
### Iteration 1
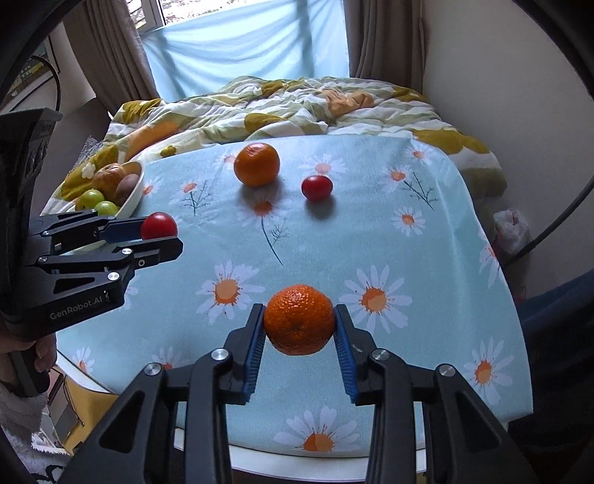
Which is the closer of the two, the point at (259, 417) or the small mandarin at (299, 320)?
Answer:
the small mandarin at (299, 320)
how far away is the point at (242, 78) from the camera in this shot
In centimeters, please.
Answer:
101.1 cm

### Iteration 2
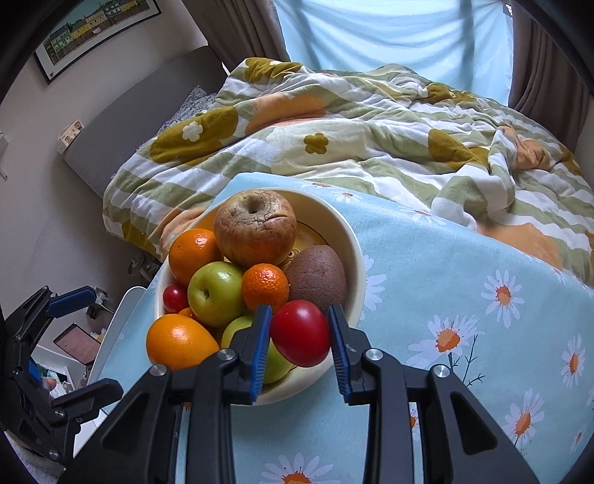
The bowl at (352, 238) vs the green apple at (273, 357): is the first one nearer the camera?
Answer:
no
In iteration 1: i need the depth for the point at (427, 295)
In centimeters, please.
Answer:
18.1 cm
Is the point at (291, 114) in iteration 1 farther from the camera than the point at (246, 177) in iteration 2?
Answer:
yes
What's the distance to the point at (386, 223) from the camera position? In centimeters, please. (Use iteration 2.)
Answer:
21.1 cm
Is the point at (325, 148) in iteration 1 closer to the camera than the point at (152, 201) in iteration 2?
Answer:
yes
